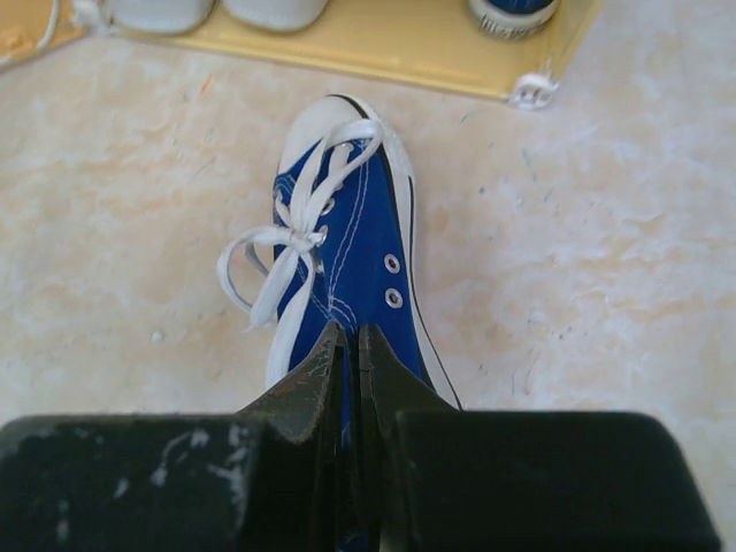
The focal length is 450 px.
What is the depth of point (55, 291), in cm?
29.8
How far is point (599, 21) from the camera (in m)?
0.338
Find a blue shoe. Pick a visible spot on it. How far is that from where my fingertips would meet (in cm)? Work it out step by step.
Where the fingertips would meet: pixel (356, 341), depth ≈ 14.9 cm
Blue shoe: pixel (512, 20), depth ≈ 31.2 cm
Ahead = object depth - fingertip depth = 31.2 - 14.9 = 16.3 cm
Right of the fingertips ≈ 10.5 cm
Down from the fingertips ≈ -20.2 cm
Distance = √(ahead² + right² + down²) = √(16.3² + 10.5² + (-20.2)²) = 28.0 cm
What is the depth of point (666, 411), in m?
0.266
